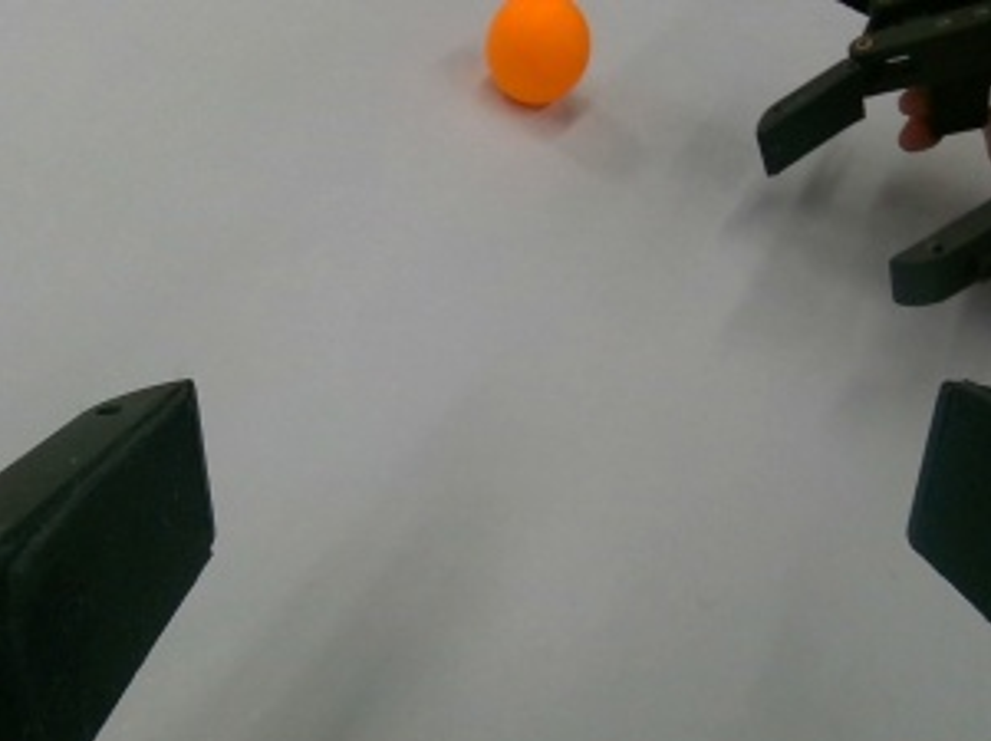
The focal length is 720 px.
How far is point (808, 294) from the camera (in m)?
0.258
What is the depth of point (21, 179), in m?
0.212
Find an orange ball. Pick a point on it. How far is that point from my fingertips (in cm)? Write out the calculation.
Where the fingertips would meet: at (548, 408), depth: about 11.2 cm
Orange ball: at (521, 64), depth: about 26.2 cm
Ahead = object depth - fingertip depth = 26.2 - 11.2 = 15.0 cm
Right of the fingertips: about 0.4 cm
Down from the fingertips: about -12.4 cm
Straight-line distance = sqrt(ahead^2 + right^2 + down^2) = sqrt(15.0^2 + 0.4^2 + (-12.4)^2) = 19.5 cm
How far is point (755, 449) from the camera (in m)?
0.213
